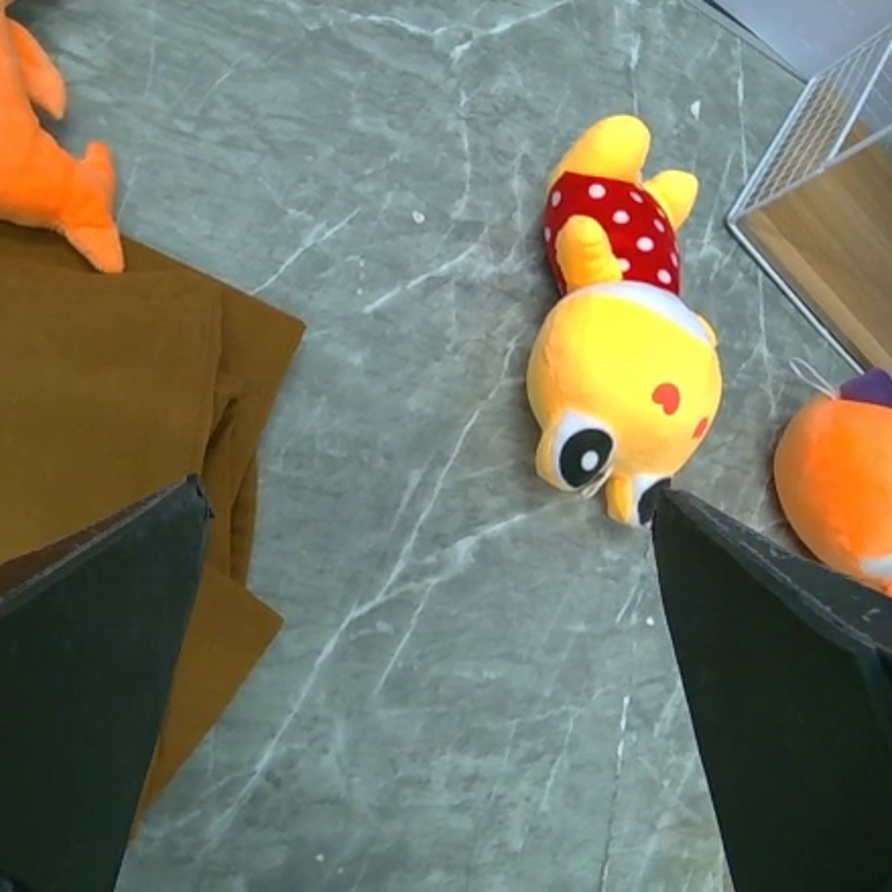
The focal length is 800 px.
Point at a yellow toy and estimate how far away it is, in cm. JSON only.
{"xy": [622, 368], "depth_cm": 36.5}
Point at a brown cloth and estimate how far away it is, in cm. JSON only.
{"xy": [9, 393], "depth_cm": 25.9}
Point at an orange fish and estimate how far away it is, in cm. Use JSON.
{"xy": [876, 484], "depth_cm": 43.2}
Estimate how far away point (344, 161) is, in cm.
41.9
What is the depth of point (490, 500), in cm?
41.2
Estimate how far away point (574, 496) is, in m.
0.437
